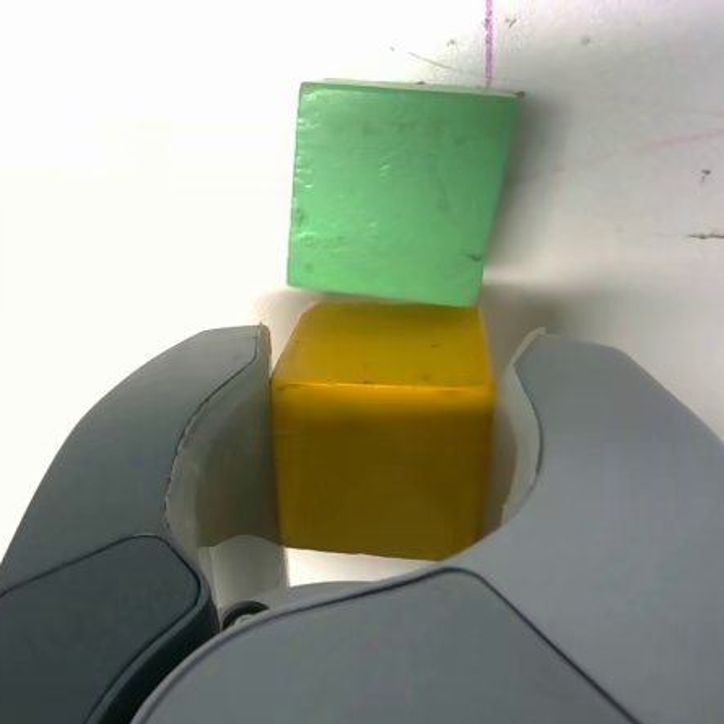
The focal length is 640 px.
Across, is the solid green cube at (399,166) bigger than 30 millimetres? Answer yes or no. yes
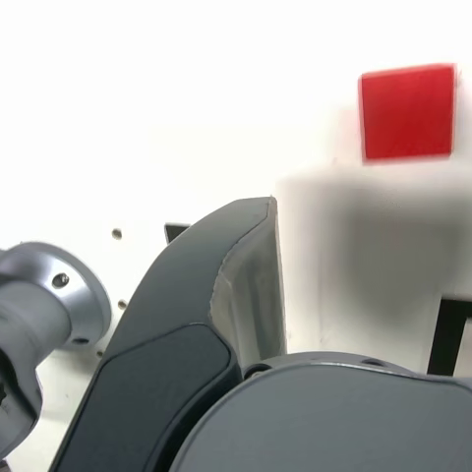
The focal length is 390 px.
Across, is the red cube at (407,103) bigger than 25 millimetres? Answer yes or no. yes
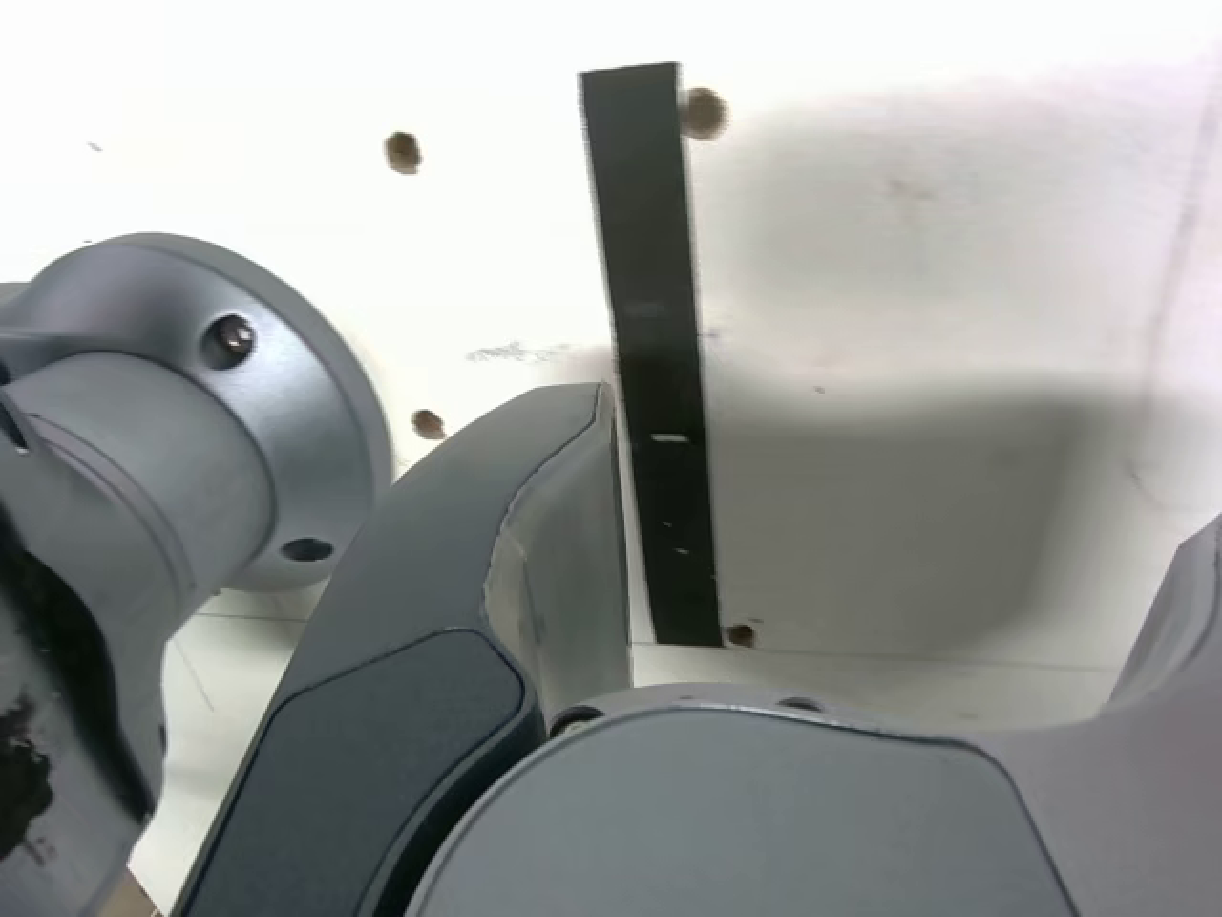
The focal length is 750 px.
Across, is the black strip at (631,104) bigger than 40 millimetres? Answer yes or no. no
